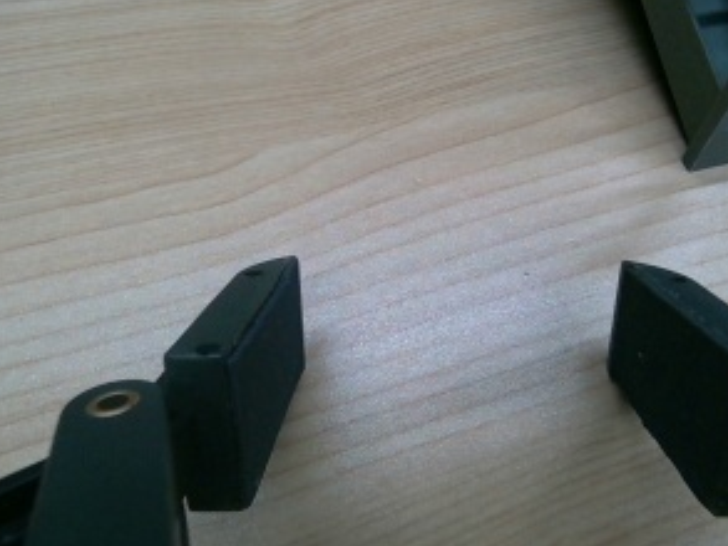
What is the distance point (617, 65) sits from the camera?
5.78 inches

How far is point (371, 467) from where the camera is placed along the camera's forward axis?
10.2 cm

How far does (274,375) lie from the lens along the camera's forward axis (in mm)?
83

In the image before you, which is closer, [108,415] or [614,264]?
[108,415]

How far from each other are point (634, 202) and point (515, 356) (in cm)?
5.1

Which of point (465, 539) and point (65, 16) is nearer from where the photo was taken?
point (465, 539)

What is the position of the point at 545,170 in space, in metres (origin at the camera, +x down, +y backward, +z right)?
(-0.026, -0.131, 0.045)

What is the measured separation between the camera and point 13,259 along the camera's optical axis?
128mm

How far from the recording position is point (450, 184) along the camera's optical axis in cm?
13.1

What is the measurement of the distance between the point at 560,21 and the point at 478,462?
13.1cm

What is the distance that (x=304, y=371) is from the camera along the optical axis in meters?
0.11

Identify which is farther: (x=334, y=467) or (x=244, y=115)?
(x=244, y=115)

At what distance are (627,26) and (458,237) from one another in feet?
0.30

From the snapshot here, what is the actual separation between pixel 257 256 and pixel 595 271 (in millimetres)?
76

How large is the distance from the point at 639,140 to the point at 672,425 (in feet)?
0.29

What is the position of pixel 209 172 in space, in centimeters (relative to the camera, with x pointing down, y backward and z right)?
(-2.5, -13.7, -3.8)

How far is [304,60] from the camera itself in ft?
0.51

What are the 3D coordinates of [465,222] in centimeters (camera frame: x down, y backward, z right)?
(-1.2, -12.6, 2.4)

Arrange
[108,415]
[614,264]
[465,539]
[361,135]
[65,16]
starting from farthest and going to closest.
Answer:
[65,16] > [361,135] > [614,264] > [465,539] > [108,415]

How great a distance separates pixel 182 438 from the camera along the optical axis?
0.07 m

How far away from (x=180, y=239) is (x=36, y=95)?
0.07m

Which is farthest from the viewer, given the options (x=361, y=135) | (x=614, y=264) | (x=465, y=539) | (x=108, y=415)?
(x=361, y=135)

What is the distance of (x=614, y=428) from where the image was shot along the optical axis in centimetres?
10.2
